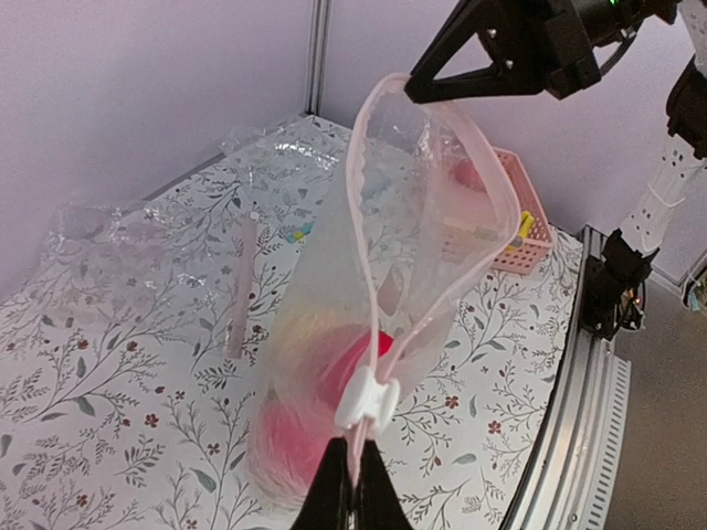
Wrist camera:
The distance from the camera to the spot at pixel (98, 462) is 305 mm.
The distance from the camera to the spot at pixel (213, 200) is 620 mm.
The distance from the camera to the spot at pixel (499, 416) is 410 mm.
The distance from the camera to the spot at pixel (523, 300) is 547 mm.
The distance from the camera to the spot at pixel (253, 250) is 549 mm.
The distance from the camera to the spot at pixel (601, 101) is 569 mm.
